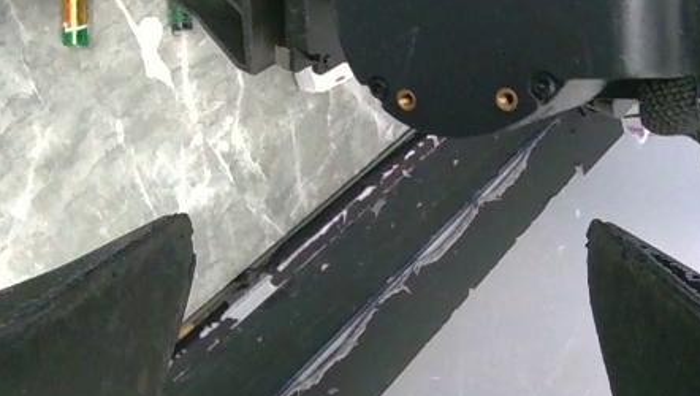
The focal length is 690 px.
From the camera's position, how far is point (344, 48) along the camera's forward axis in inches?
5.54

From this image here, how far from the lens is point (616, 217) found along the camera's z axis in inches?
22.82

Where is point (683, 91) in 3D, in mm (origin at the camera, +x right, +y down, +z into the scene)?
(73, -23, 142)

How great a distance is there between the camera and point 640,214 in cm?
60.5

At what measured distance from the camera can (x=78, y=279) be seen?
0.352 feet

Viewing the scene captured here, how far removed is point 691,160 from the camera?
2.138 ft

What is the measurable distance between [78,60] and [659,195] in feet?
1.698

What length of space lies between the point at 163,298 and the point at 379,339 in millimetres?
304

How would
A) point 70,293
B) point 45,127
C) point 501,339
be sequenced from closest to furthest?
point 70,293 < point 45,127 < point 501,339

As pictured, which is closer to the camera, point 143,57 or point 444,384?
point 143,57

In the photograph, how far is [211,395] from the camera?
0.370 meters

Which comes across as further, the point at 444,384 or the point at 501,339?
the point at 501,339

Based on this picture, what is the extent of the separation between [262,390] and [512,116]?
301 mm

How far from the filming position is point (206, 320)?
0.367 meters

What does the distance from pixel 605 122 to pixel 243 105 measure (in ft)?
1.071

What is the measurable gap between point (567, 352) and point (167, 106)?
1.279 ft

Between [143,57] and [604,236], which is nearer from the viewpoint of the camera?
[604,236]

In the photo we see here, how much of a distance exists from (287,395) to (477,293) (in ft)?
0.515

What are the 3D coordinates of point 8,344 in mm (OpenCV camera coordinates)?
(-41, 17, 87)

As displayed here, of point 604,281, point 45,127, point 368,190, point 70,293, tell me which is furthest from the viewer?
point 368,190

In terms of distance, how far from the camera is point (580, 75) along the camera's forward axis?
0.114 meters

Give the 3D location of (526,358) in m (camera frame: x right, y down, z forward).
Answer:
(0.137, 0.124, 0.527)

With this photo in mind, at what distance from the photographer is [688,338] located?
93 mm
